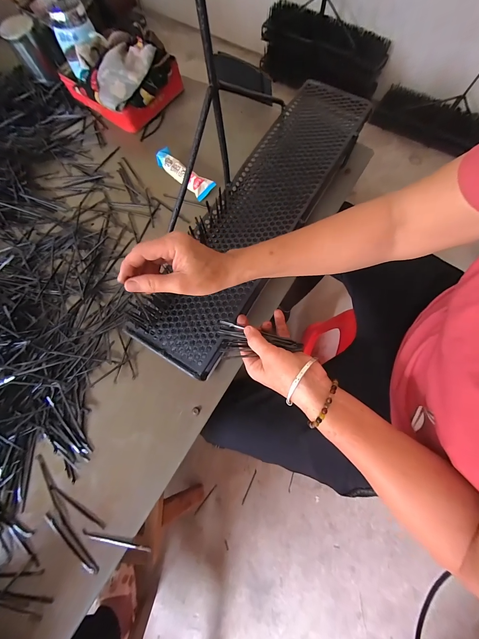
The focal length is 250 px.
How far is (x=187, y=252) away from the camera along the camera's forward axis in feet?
0.874

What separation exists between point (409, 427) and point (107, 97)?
81.4cm

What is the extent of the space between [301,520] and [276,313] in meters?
0.846

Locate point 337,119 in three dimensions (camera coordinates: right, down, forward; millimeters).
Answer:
(186, -381, 464)

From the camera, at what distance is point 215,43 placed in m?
1.462

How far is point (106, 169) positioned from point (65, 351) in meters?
0.414

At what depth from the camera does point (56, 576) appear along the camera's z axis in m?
0.375

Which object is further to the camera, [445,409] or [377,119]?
[377,119]

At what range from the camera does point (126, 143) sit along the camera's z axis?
0.585 metres

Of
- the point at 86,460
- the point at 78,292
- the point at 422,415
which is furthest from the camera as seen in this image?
the point at 78,292

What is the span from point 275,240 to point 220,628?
116.0 cm

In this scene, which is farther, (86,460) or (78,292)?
(78,292)

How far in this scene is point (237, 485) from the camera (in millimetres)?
878

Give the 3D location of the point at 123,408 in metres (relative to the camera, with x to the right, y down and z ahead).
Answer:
(-0.198, 0.150, 0.434)

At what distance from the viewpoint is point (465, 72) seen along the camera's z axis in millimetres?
1154

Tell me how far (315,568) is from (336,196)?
109.5 cm

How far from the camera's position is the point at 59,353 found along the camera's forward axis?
438 millimetres

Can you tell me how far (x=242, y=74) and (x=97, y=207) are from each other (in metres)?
0.452

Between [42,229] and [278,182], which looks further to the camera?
[42,229]

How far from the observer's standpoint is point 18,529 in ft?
1.284

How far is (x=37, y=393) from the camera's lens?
423mm

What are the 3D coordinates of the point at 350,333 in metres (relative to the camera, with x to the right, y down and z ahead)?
(0.277, 0.033, 0.629)

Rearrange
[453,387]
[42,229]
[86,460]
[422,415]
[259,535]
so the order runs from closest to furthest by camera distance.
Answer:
1. [453,387]
2. [422,415]
3. [86,460]
4. [42,229]
5. [259,535]
